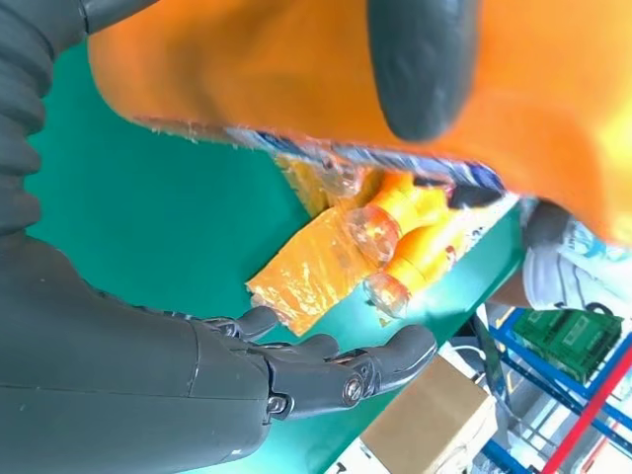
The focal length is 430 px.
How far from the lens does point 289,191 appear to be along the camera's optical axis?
15.98 inches

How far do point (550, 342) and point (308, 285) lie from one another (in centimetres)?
222.8

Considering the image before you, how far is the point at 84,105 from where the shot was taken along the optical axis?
10.85 inches

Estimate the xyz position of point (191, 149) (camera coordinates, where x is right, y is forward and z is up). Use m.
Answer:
(-0.095, 0.330, 0.067)

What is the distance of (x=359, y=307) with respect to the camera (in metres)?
0.558

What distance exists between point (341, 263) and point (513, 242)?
0.431m

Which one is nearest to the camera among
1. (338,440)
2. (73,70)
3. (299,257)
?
(73,70)

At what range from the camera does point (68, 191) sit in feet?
0.957

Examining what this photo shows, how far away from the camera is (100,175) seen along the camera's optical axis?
11.76 inches

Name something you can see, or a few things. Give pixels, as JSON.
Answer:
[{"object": "bottle", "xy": [602, 118]}]

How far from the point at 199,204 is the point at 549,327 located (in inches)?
94.72

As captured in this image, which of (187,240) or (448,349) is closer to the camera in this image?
(187,240)

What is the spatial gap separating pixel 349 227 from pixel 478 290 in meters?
0.413

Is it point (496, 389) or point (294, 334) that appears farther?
point (496, 389)

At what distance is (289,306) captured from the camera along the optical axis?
0.465 meters

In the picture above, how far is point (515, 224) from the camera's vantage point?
2.390ft

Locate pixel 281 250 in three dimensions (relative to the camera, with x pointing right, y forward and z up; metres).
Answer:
(-0.033, 0.424, -0.013)

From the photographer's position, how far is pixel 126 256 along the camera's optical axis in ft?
1.100
